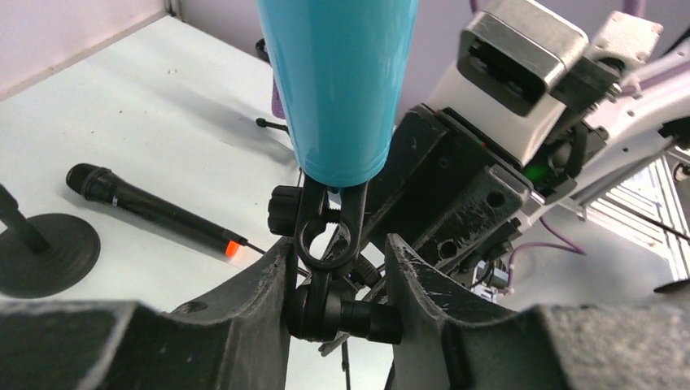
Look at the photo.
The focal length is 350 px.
Q1. Depth estimate for the spot at pixel 356,246, please. (Unit: centimeters) Roughly is fine.
A1. 12 centimeters

Q2. Not the pixel distance, the real one: how far is the spot at pixel 351,162 from the spot at pixel 331,29? (Unit: centimeters) Roughly is fine.
A2. 4 centimeters

Q3. what is distance of the spot at pixel 281,243 to the camera
(Unit: centimeters) Roughly is fine.
A3. 13 centimeters

